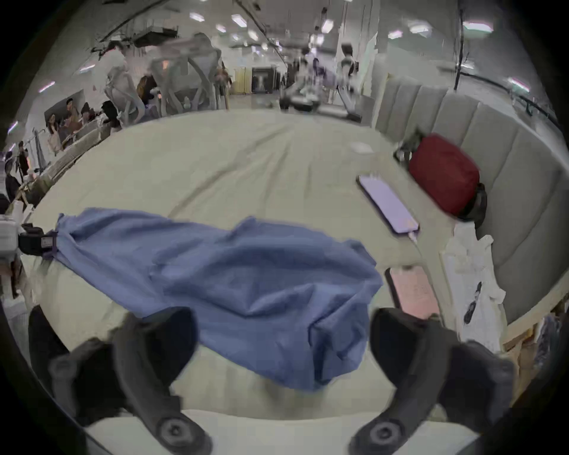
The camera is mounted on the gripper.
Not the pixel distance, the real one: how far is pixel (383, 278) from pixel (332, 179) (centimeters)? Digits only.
21.6
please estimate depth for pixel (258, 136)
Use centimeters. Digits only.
45.5
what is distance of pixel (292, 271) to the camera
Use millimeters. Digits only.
175
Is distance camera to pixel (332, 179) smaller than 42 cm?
Yes
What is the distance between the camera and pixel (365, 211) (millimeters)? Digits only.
266
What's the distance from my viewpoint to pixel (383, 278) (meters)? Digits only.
0.184
